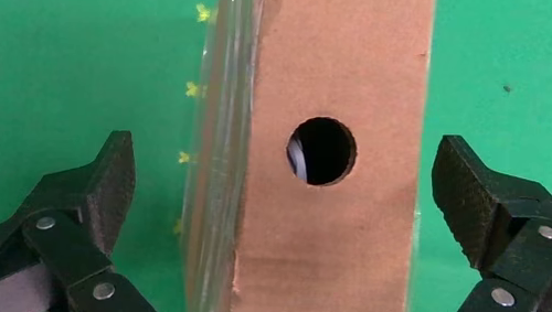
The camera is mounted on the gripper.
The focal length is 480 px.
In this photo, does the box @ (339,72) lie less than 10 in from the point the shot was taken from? yes
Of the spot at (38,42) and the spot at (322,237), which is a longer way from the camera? the spot at (38,42)
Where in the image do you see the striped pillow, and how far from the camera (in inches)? No striped pillow in view, so I can't say.
